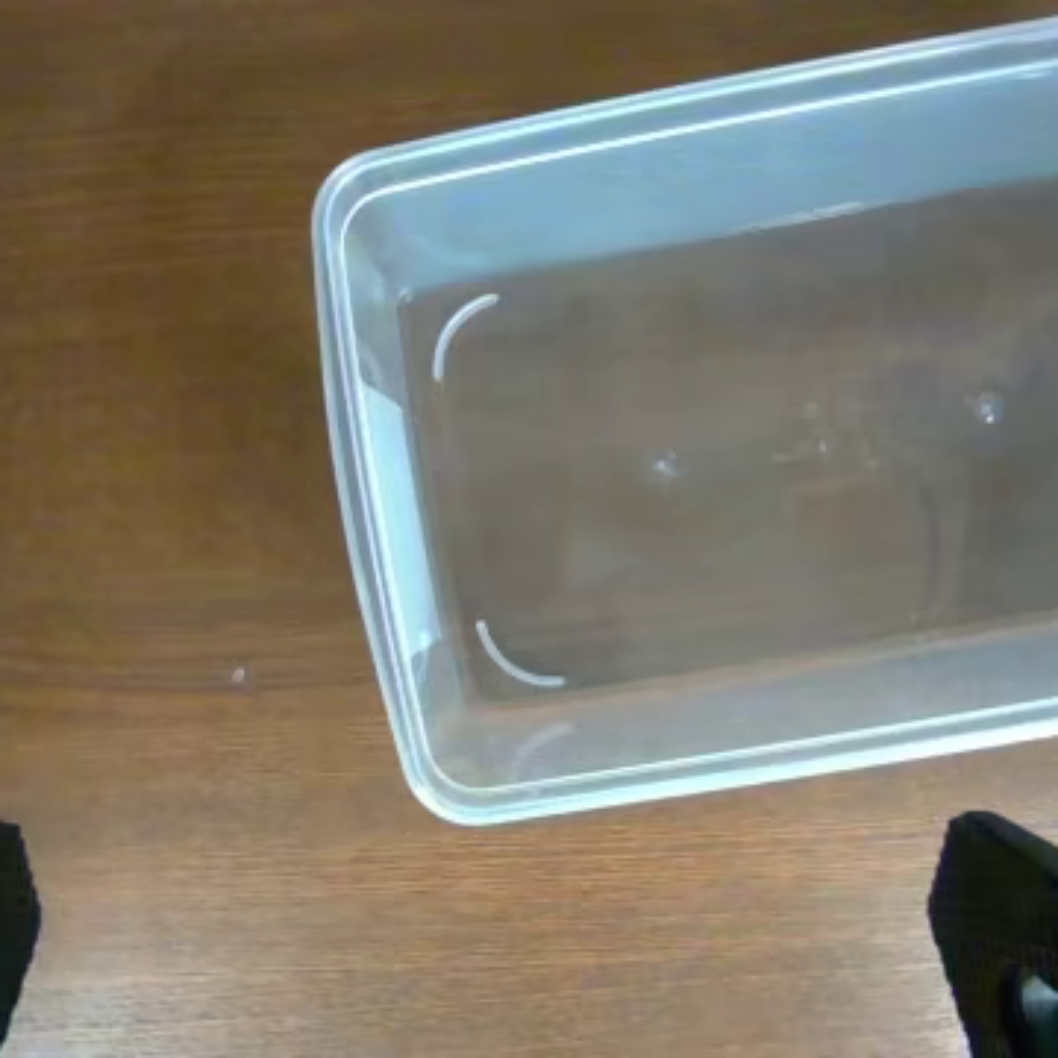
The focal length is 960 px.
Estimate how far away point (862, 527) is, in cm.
35.2
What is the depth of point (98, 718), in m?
0.365
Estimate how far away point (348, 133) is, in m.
0.365
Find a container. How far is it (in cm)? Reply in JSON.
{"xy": [877, 395], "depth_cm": 35.3}
